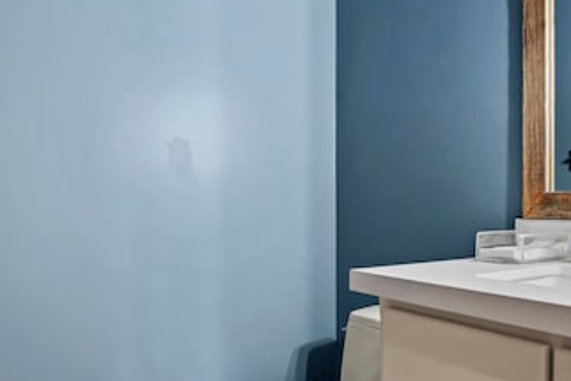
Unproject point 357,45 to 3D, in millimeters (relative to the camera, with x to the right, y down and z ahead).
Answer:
(269, -522, 1820)

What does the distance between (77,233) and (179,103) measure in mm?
480

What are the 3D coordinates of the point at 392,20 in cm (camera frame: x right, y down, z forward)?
(36, -56, 165)

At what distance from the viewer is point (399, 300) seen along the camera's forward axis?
85cm

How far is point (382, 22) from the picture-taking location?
1.70m

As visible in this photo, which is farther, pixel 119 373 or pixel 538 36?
pixel 119 373

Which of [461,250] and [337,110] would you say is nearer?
[461,250]

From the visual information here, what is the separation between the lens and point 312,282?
1.85 m

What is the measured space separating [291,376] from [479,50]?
125 cm

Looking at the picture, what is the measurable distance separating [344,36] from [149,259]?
1.05m

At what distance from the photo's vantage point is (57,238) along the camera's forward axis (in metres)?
1.48

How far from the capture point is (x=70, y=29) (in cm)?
152

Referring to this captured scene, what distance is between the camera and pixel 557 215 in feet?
3.79

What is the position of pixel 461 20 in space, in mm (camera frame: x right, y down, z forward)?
(514, -491, 1412)

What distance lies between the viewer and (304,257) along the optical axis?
1.83 m

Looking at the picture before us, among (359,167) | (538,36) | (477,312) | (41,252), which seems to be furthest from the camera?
(359,167)

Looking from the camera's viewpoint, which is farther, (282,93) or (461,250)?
(282,93)

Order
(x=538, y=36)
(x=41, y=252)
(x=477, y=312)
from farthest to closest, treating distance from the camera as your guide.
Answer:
(x=41, y=252) → (x=538, y=36) → (x=477, y=312)

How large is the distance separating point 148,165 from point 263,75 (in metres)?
0.50

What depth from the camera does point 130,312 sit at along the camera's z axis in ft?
5.07

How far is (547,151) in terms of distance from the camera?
120cm

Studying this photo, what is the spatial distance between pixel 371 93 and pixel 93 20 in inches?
34.0

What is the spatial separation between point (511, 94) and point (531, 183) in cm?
25
